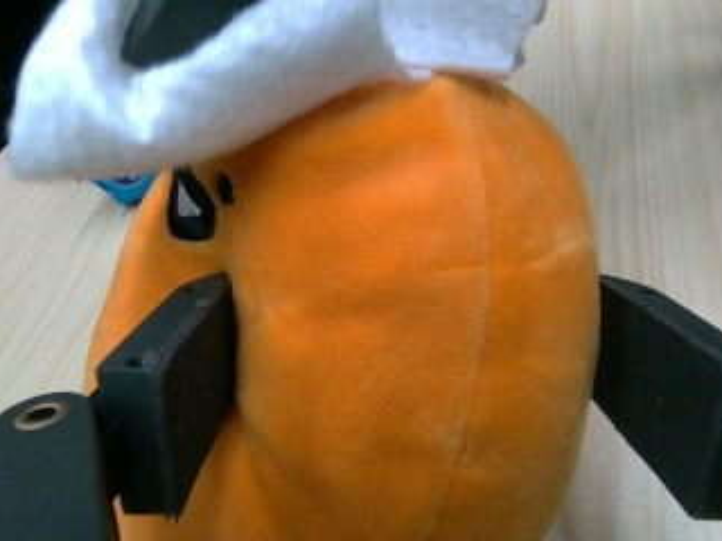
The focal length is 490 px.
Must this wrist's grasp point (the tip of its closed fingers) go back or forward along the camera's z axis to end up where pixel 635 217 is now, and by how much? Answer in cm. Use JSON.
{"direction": "forward", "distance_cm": 6.4}

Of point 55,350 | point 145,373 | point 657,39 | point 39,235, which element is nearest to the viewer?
point 145,373

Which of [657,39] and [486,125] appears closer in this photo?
[486,125]

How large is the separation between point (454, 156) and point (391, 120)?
1.2 cm

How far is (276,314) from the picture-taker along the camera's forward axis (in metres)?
0.071

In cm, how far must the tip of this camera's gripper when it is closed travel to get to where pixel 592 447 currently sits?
7.3

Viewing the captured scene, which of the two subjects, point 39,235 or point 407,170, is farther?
point 39,235

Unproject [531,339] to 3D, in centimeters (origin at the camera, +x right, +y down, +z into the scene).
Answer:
(2.3, 0.9, 6.5)

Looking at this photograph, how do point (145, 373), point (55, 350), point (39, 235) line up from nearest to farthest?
point (145, 373) → point (55, 350) → point (39, 235)

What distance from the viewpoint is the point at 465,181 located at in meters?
0.067

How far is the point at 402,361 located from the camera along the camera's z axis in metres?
0.063

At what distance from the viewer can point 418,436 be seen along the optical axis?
0.209 ft

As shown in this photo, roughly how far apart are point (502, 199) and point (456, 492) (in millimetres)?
40

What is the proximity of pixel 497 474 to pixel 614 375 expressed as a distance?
1.29 inches

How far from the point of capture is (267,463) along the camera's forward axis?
2.93 inches

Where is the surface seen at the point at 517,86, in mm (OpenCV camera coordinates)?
(80, -94, 249)

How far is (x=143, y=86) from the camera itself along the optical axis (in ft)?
0.213

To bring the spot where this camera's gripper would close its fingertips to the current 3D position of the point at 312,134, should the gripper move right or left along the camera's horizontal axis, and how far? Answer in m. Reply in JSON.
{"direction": "left", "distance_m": 0.019}

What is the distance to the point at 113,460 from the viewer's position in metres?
0.063

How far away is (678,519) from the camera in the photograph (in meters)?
0.120

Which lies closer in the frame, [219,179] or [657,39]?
[219,179]

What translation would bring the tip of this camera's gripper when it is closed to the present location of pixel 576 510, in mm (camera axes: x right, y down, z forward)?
(46, 57, 15)

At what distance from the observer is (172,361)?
0.066 m

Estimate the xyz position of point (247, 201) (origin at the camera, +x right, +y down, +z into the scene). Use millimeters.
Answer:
(-18, -11, 76)

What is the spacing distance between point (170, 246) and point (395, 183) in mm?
46

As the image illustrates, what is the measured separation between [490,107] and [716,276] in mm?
130

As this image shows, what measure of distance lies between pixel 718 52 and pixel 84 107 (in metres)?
0.257
